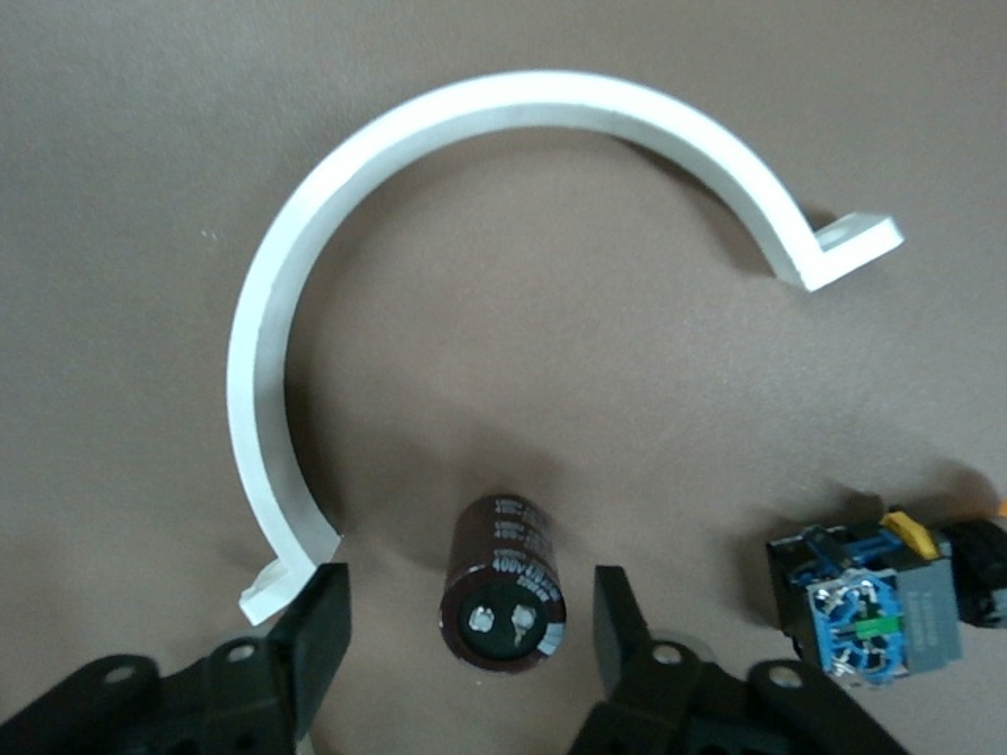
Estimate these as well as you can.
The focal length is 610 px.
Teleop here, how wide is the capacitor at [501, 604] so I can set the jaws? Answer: Approx. 2.5 centimetres
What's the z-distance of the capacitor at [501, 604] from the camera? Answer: Approx. 13.3 centimetres
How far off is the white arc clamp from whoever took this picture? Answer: Approx. 14.0 centimetres
